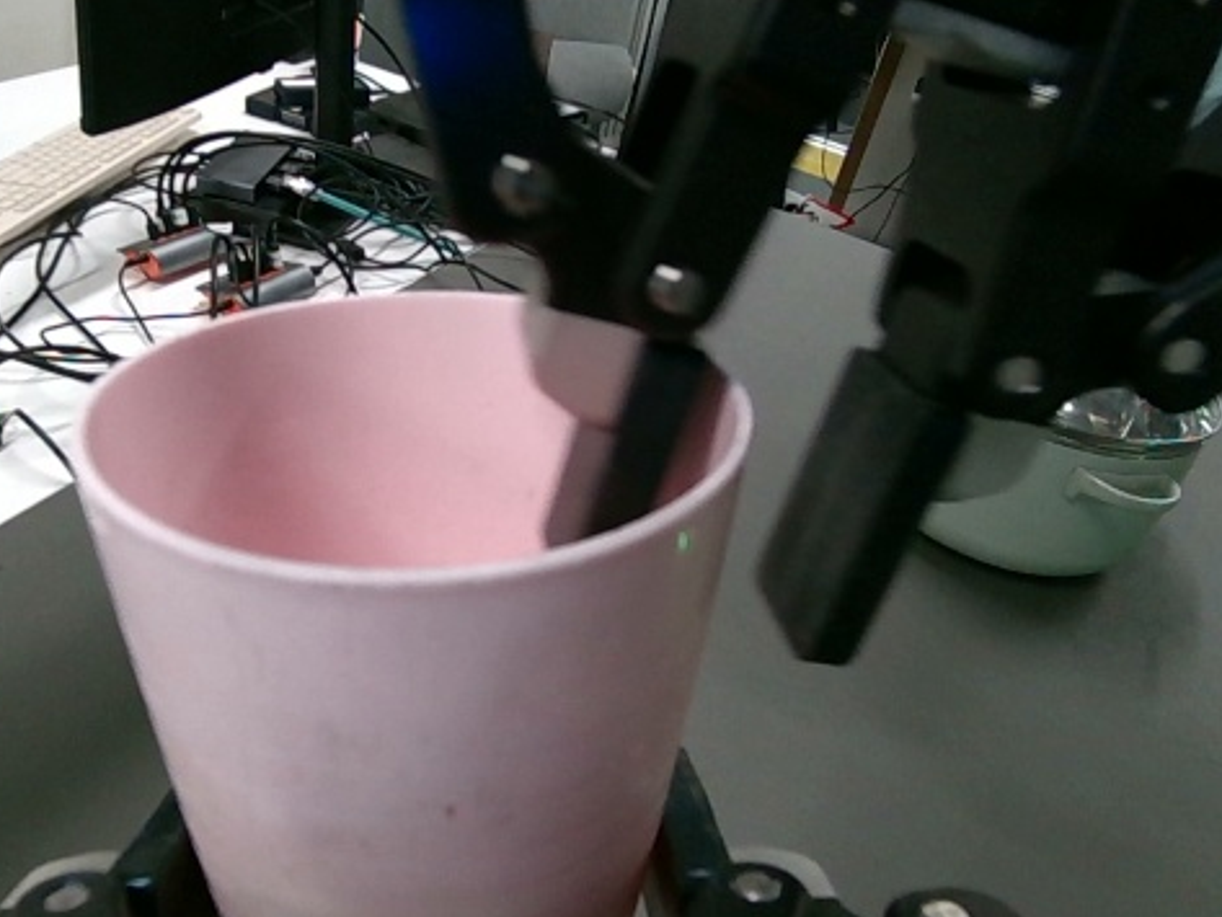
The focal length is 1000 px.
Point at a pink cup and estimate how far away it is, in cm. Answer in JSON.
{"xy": [414, 706], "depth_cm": 8.6}
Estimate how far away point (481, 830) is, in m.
0.10
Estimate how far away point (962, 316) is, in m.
0.13
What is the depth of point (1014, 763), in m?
0.63
